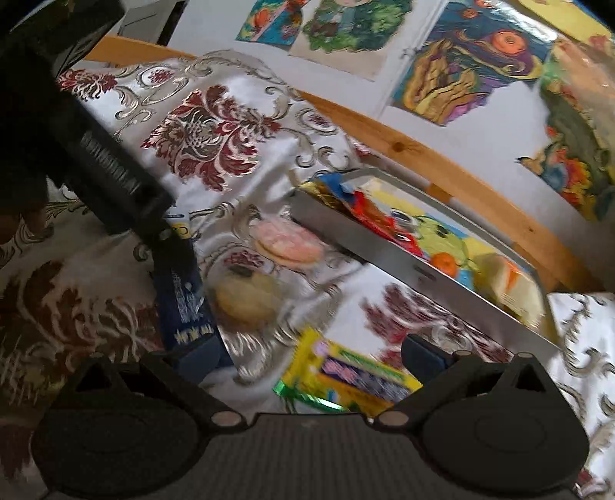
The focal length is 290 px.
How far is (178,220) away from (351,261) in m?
0.184

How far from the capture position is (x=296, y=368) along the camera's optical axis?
0.622 feet

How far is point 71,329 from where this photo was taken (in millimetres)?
131

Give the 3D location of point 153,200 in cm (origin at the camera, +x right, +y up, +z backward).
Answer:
(-6.0, 2.5, -9.4)

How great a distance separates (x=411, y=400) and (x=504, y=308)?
0.229 metres

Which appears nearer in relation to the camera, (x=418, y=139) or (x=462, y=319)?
(x=462, y=319)

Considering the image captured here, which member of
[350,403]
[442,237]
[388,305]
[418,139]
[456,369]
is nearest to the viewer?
[456,369]

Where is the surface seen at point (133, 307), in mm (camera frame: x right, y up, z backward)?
(-127, -28, -175)

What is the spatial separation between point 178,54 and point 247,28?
14.22 inches

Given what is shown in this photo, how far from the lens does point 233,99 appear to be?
0.332 m

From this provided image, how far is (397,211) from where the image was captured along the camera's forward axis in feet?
1.430

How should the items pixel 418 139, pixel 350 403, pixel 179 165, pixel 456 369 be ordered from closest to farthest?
1. pixel 456 369
2. pixel 350 403
3. pixel 179 165
4. pixel 418 139

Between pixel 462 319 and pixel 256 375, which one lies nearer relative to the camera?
pixel 256 375

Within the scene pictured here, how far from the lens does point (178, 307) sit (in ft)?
0.613

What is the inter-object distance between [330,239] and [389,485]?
11.53 inches

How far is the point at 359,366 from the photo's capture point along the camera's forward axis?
0.647 ft

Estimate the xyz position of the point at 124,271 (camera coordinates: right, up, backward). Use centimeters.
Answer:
(-14.9, -0.3, -19.3)

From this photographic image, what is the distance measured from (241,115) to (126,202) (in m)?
0.294

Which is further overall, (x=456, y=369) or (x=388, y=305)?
(x=388, y=305)

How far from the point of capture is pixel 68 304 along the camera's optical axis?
0.138 m

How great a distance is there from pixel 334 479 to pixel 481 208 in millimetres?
498

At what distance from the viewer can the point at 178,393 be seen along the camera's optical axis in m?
0.063

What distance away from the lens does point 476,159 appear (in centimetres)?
45.8
